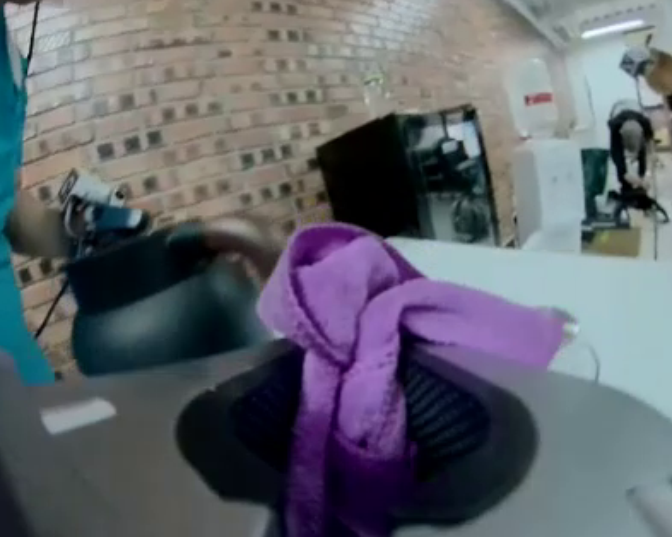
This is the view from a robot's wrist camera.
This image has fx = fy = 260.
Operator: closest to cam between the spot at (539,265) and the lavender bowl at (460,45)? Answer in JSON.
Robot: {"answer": null}
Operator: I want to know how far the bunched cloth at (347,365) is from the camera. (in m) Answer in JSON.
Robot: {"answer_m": 0.094}
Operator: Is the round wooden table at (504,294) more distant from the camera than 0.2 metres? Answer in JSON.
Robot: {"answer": null}
